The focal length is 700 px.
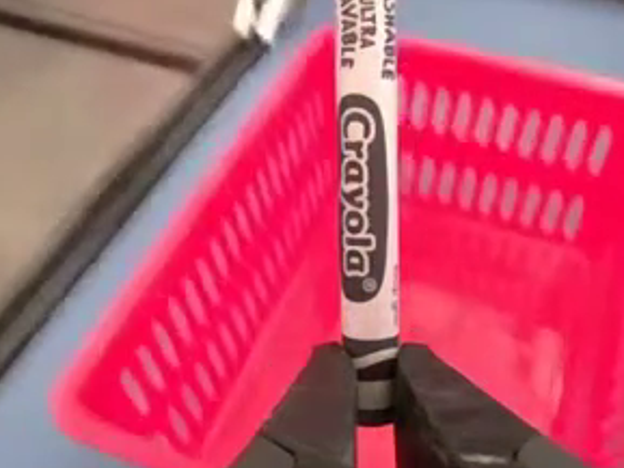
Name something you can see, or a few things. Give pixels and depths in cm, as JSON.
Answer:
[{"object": "white paper-wrapped crayon", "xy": [361, 167], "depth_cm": 9.9}, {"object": "red slotted plastic basket", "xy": [566, 294], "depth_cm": 21.9}]

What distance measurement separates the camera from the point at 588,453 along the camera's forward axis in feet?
0.54

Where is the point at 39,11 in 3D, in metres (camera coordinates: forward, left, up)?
(1.891, 0.727, 0.592)

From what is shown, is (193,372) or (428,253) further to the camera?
(428,253)

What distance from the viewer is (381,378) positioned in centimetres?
10.2

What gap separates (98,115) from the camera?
1.58m

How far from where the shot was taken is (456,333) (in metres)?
0.21

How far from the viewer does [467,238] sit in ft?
0.77

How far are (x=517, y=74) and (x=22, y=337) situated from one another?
169mm

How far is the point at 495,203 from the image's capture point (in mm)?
234

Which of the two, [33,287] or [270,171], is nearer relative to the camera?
[270,171]

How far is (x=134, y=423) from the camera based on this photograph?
0.502ft

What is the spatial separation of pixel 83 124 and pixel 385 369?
157.0 cm

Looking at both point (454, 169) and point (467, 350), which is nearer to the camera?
point (467, 350)

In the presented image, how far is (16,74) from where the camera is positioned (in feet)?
5.54

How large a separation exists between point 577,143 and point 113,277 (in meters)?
0.15

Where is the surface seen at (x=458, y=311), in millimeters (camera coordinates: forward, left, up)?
(216, -45, -24)

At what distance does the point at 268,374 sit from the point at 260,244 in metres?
0.04
